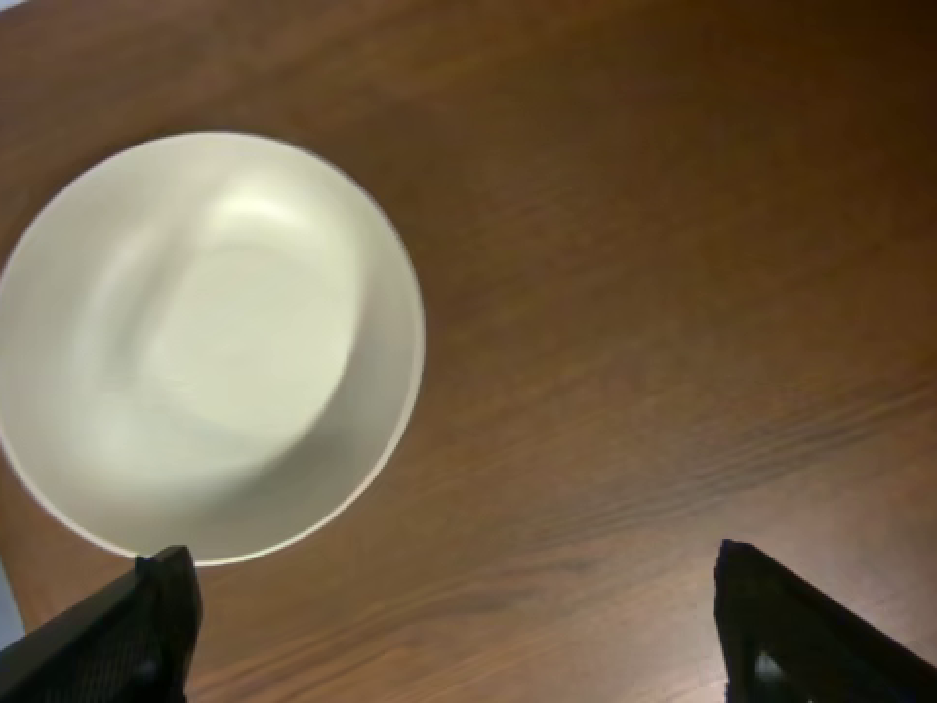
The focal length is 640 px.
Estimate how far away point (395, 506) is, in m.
0.329
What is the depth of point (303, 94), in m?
0.364
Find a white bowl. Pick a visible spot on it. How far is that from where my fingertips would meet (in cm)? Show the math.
Where the fingertips would meet: at (440, 581), depth ≈ 9.5 cm
White bowl: at (205, 348), depth ≈ 34.1 cm
Forward = object depth - fingertip depth = 34.1 - 9.5 = 24.6 cm
Right of the fingertips ≈ -12.6 cm
Down from the fingertips ≈ -3.5 cm
Straight-line distance = √(forward² + right² + down²) = √(24.6² + (-12.6)² + (-3.5)²) = 27.9 cm
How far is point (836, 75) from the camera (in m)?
0.362
